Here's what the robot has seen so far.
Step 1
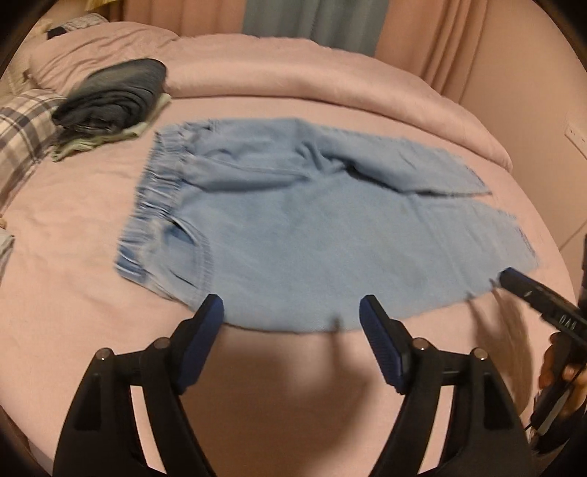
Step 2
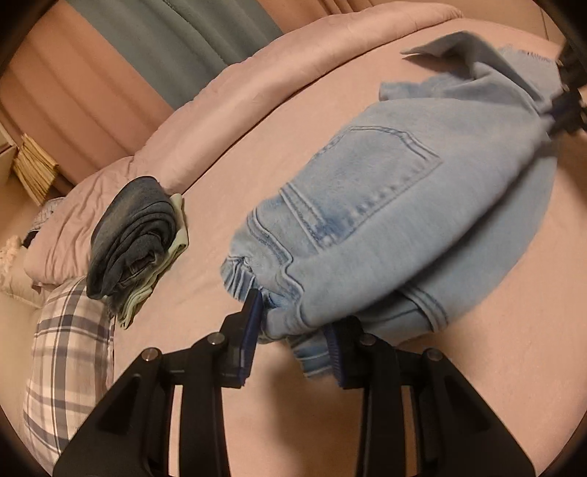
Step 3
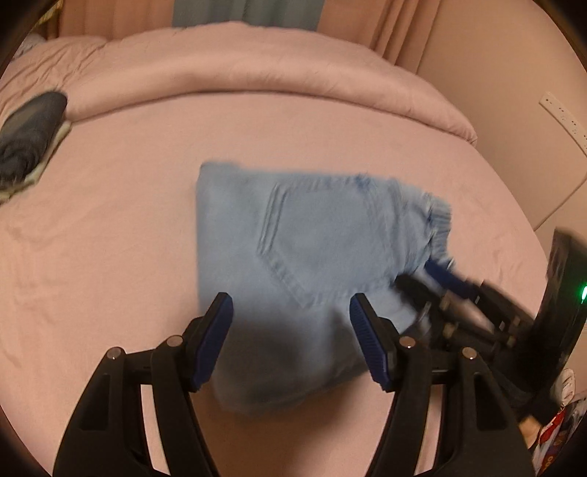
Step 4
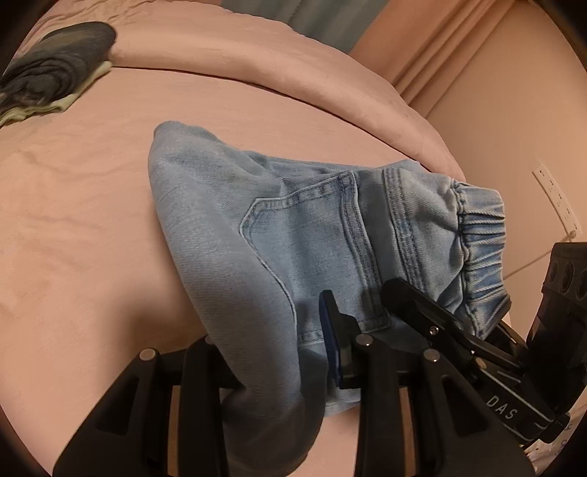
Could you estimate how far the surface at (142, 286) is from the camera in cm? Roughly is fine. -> about 12 centimeters
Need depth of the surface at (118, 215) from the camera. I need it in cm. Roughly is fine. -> about 14 centimeters
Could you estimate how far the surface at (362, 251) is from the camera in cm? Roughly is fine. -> about 13 centimeters
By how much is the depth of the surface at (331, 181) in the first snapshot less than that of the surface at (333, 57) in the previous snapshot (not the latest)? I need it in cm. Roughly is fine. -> 21 centimeters
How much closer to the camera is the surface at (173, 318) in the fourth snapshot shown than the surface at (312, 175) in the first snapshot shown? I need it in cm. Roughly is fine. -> 11 centimeters
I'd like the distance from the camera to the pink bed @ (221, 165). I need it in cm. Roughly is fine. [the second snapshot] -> about 39 centimeters
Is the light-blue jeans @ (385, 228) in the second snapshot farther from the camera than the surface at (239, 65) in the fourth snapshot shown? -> no
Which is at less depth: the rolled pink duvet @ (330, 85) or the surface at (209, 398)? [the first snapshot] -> the surface at (209, 398)
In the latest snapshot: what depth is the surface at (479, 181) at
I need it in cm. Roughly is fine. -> about 91 centimeters
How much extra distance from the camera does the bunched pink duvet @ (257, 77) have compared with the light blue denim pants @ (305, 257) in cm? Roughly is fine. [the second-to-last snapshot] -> about 17 centimeters
